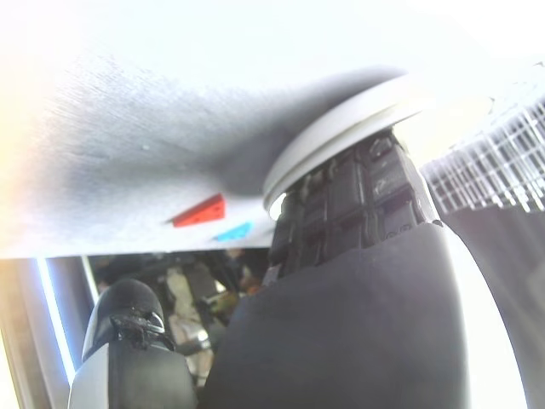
the surface at (193,135) observed depth ... 14.9 centimetres
camera-nearest of the surface at (54,183) and the surface at (306,29) ... The surface at (306,29)
the surface at (110,114) camera depth ... 11.2 centimetres
nearer the camera, the surface at (49,313) or the surface at (16,55) ... The surface at (16,55)
true distance the surface at (16,55) to the surface at (193,135) ... 7.7 centimetres
the surface at (281,19) distance to camera ... 10.5 centimetres
